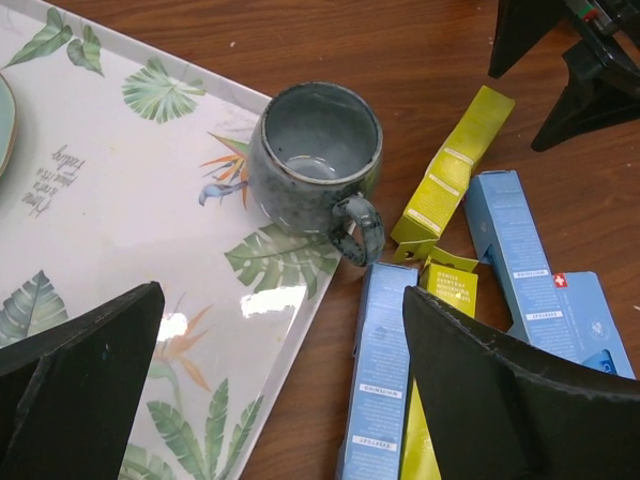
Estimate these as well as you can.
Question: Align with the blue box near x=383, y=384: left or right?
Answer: Right.

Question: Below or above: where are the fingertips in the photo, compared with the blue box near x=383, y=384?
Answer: Above.

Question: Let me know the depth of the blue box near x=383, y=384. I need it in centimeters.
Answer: 26.3 centimeters.

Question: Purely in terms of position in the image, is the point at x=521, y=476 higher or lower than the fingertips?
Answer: Lower.

